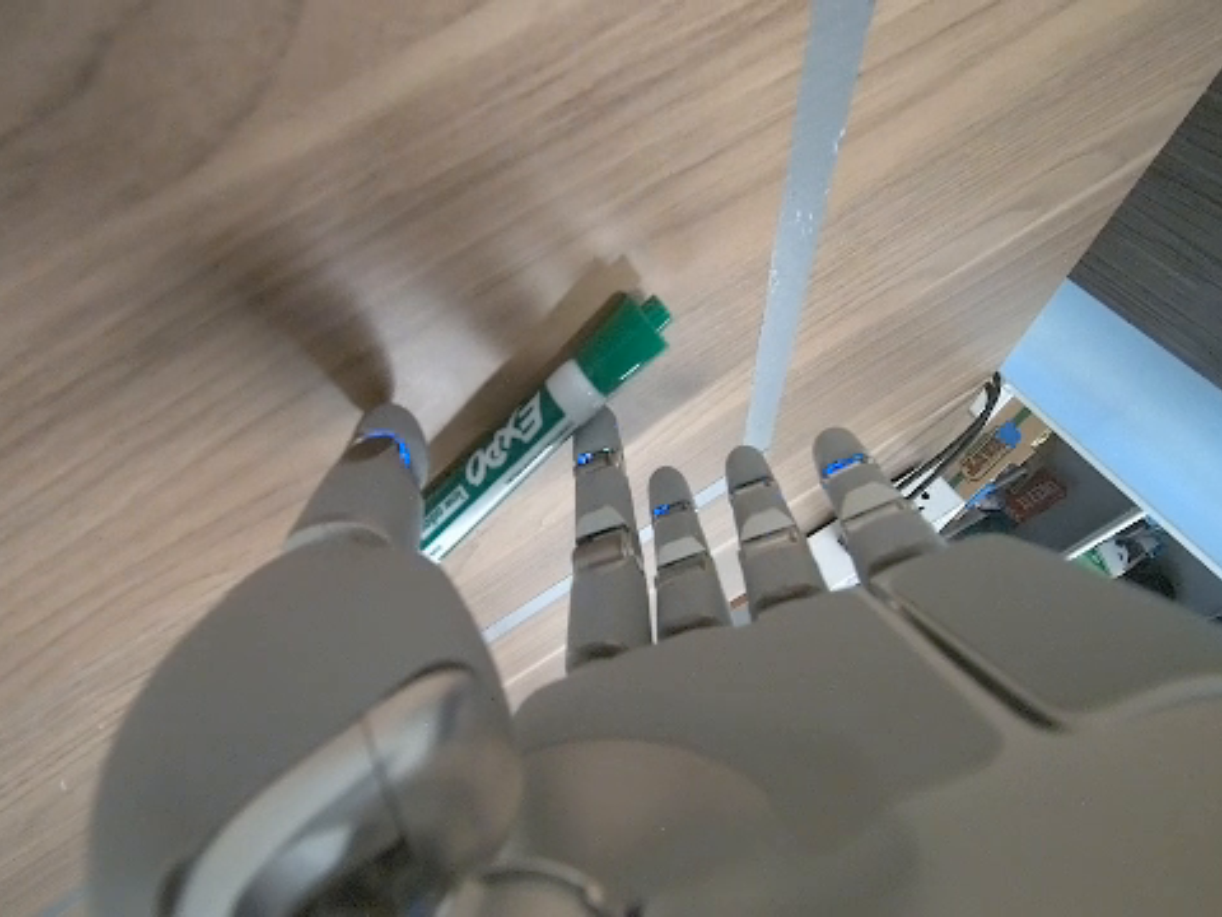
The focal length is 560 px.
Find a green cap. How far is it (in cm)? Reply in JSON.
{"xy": [630, 342], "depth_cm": 16.1}
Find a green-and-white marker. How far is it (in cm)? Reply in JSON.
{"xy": [482, 480], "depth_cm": 17.3}
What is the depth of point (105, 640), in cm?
16.8
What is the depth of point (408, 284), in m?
0.13
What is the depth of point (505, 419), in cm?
17.7
